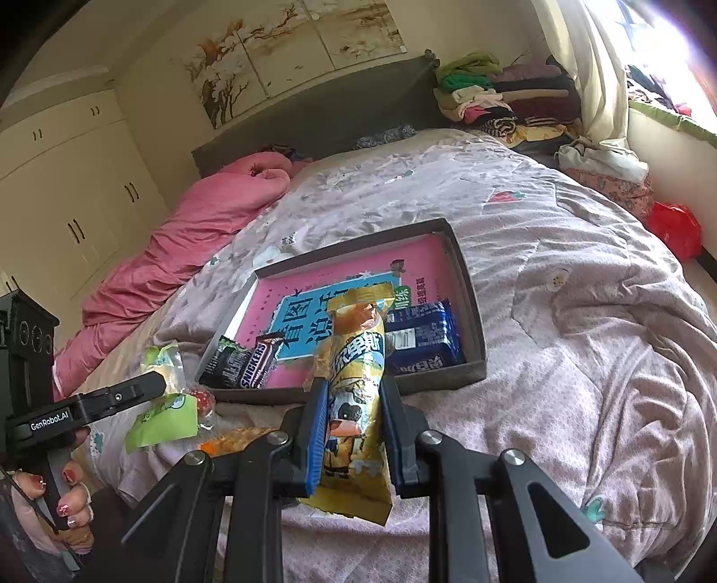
<question>How far into the scene is the surface at (147, 424), counting from the camera in centimeters? A rough figure will do. Write numbers in words.</question>
<answer>fourteen centimetres</answer>
<question>How far into the scene is the surface at (254, 252), counting from the camera in centimeters? A rough figure will do. Write numbers in words.</question>
<answer>fifty-seven centimetres</answer>
<question>How far into the scene is the surface at (174, 120), counting from the camera in centimeters? A rough figure will do. Write numbers in words.</question>
<answer>one hundred seventy-three centimetres</answer>
<question>How far into the scene is the surface at (323, 130), counting from the camera in centimeters? A rough figure will do. Write numbers in words.</question>
<answer>one hundred seventy centimetres</answer>
<question>How far into the scene is the surface at (386, 252), counting from the camera in centimeters? A rough figure will do. Write numbers in words.</question>
<answer>thirty-six centimetres</answer>
